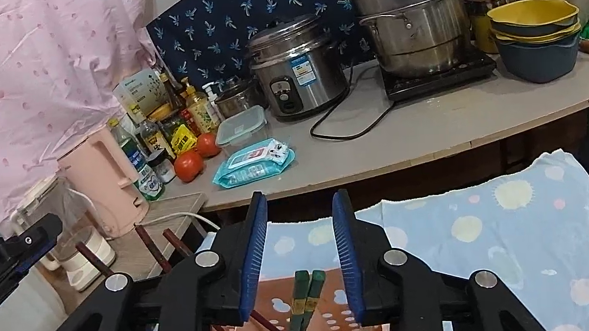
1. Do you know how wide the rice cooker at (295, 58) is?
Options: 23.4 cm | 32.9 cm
23.4 cm
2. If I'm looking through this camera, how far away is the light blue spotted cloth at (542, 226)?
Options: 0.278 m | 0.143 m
0.278 m
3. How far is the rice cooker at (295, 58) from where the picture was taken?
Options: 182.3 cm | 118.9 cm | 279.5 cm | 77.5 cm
77.5 cm
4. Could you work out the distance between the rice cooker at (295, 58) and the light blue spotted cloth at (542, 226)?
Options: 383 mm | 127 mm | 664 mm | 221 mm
664 mm
